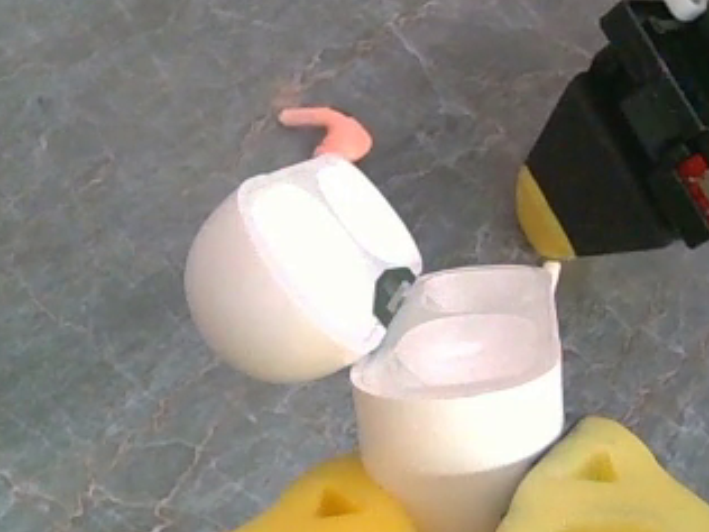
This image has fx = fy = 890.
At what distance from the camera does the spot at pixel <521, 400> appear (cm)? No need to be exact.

The camera is separated from the spot at pixel <521, 400> by 8 centimetres.

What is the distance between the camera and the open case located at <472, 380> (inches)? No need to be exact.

The open case located at <472, 380> appears at a camera distance of 3 inches.

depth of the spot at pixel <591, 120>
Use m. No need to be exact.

From the lens, the spot at pixel <591, 120> is about 0.26 metres away.

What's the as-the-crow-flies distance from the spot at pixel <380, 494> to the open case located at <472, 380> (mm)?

The distance separating the spot at pixel <380, 494> and the open case located at <472, 380> is roughly 13 millimetres.

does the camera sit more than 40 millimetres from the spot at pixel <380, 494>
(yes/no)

Yes

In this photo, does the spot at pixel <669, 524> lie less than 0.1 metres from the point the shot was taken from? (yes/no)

Yes

